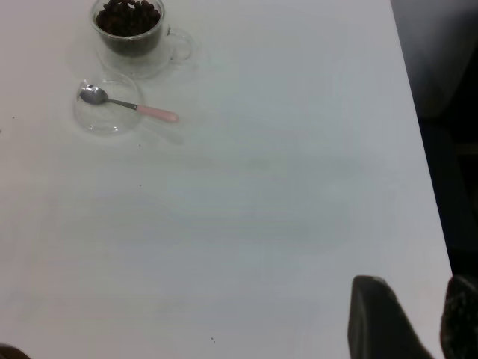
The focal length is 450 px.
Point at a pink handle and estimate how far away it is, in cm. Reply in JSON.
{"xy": [168, 116], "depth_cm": 55.0}
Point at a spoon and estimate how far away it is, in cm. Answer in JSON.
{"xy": [92, 93], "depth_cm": 56.0}
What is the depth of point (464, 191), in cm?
92.0
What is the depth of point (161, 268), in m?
0.467
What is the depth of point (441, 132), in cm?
100.3
